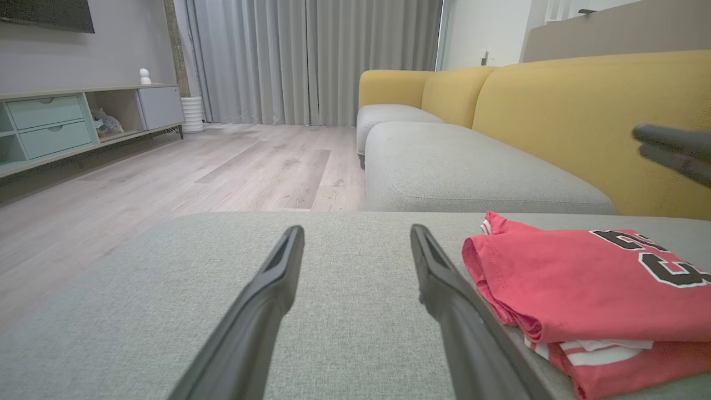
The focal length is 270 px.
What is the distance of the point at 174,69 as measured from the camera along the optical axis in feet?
8.86

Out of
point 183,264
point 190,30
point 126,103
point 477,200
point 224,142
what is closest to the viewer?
point 183,264

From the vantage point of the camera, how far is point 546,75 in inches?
37.98

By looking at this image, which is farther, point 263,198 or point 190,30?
point 190,30

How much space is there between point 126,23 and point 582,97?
3222mm

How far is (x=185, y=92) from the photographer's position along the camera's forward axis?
9.125 feet

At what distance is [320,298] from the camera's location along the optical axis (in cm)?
24.3

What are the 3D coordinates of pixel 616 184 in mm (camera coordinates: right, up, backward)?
(655, 69, -654)

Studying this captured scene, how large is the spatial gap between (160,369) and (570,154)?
105.2 cm

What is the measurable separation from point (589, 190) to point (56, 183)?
2.43 meters

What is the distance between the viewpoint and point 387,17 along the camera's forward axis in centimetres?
305.2

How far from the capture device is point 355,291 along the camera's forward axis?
25.1 cm

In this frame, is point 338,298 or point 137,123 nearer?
point 338,298

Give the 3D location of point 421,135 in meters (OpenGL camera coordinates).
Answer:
(0.261, 0.302, -1.067)

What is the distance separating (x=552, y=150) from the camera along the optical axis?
34.84 inches

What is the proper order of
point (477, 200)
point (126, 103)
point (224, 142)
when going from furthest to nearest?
point (224, 142) → point (126, 103) → point (477, 200)

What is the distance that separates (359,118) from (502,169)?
1598 millimetres

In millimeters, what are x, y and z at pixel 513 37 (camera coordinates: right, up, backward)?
(984, 1088, -1644)

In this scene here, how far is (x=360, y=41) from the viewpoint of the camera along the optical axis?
3152 millimetres

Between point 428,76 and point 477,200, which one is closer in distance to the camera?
point 477,200

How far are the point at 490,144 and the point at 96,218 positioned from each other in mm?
1644

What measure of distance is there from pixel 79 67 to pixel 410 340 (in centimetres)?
278.1

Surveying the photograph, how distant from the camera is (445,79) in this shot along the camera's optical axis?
77.85 inches
